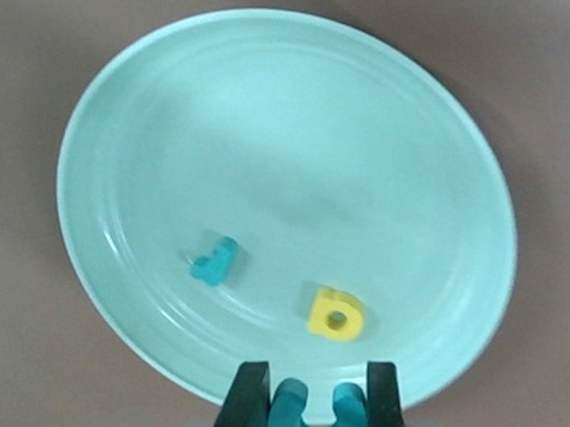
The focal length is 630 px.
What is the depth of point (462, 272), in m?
0.27
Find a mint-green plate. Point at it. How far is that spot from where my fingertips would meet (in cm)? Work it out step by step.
Where the fingertips would meet: at (315, 397), depth ~ 16.4 cm
Mint-green plate: at (282, 133), depth ~ 26.9 cm
Ahead = object depth - fingertip depth = 26.9 - 16.4 = 10.5 cm
Right of the fingertips ~ -2.1 cm
Down from the fingertips ~ -7.4 cm
Straight-line distance = sqrt(ahead**2 + right**2 + down**2) = sqrt(10.5**2 + (-2.1)**2 + (-7.4)**2) = 13.0 cm
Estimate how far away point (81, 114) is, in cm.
25.5
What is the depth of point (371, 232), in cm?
28.1
